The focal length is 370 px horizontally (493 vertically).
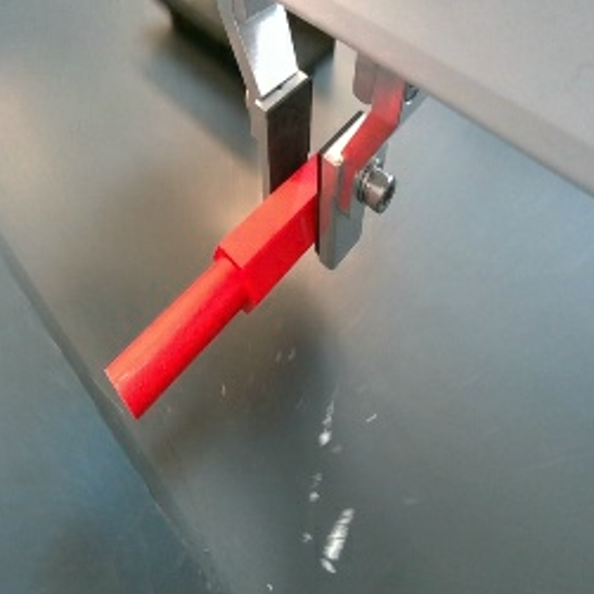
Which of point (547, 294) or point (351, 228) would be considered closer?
point (351, 228)

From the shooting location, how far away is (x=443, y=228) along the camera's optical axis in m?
0.20

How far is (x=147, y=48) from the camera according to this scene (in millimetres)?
270

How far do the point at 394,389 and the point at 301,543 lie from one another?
60 mm

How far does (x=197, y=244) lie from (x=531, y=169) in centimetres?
20.2

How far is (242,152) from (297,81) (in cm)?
8.7

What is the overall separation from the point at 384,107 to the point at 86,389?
0.14 meters

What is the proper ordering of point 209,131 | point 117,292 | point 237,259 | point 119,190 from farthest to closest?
point 209,131 → point 119,190 → point 117,292 → point 237,259

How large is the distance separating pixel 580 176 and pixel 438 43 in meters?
0.03

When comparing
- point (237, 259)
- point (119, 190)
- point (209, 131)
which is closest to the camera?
point (237, 259)

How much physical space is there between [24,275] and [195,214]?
84mm

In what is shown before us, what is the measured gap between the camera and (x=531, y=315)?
0.583ft

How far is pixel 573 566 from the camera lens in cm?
13.0

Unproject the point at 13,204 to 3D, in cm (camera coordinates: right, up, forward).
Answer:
(-15.4, 3.7, 19.5)

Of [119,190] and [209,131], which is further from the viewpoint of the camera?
[209,131]

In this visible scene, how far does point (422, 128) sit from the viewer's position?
0.24 metres

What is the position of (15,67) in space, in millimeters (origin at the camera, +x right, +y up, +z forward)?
(-197, 121, 252)

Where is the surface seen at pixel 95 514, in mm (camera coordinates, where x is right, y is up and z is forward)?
(-62, -50, 111)

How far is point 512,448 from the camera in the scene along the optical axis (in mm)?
148

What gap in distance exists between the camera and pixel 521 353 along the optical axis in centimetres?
16.8

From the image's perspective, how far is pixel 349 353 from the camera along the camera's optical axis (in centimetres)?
16.4

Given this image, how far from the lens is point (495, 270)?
0.621ft

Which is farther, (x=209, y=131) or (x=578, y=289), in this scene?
(x=209, y=131)
